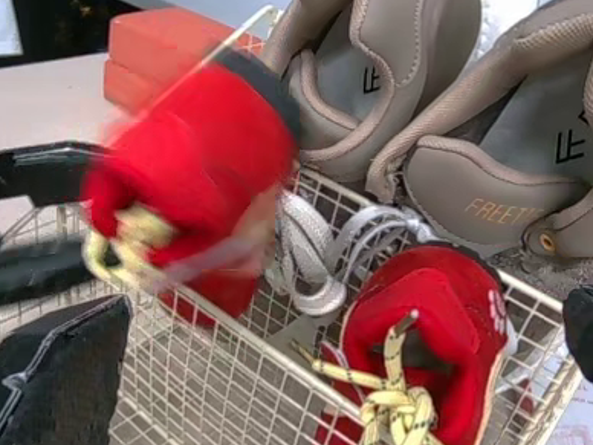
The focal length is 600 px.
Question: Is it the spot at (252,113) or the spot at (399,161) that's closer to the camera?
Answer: spot at (252,113)

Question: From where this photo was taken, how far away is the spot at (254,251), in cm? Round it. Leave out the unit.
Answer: 22

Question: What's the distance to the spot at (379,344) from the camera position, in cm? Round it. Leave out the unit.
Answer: 21

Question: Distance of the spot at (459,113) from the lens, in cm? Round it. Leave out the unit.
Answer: 23

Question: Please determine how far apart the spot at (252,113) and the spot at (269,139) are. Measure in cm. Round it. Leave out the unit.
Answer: 1

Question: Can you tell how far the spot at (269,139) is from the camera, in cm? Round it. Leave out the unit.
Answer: 21

